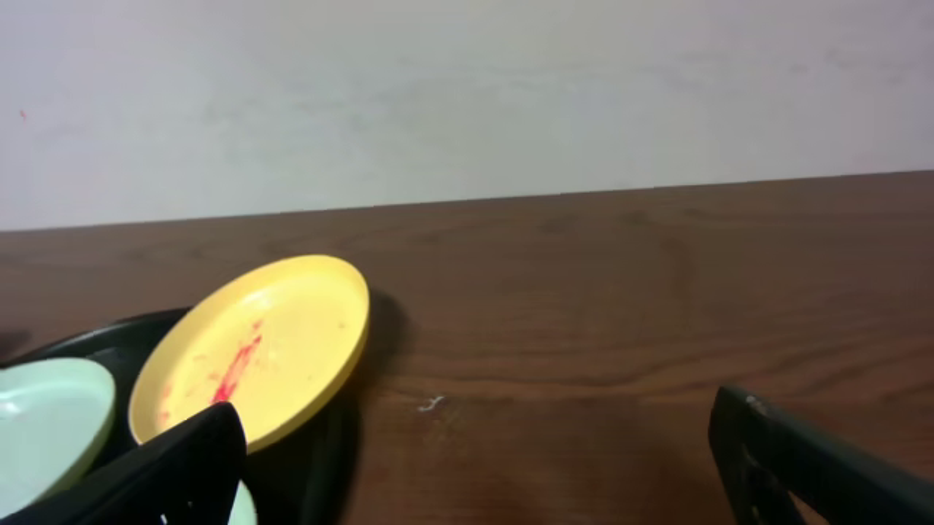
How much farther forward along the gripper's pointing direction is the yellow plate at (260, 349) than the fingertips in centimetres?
23.8cm

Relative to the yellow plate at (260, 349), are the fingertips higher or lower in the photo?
lower

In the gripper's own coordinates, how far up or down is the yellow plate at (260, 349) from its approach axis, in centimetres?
down 14.8cm

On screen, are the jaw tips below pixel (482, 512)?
no

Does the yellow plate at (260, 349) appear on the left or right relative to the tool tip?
left

